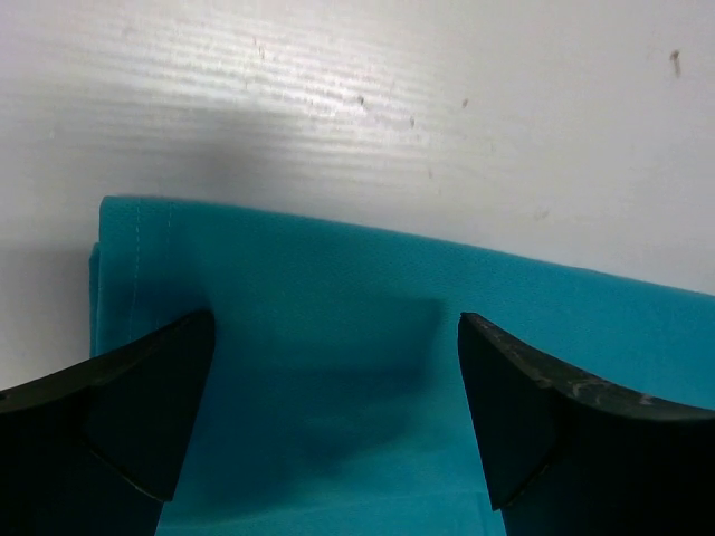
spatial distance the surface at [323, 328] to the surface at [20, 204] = 4 inches.
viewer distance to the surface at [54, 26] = 5 inches.
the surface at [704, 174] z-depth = 7 inches.
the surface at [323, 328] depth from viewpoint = 6 inches.
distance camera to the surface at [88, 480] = 3 inches.
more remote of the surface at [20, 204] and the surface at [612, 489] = The surface at [20, 204].
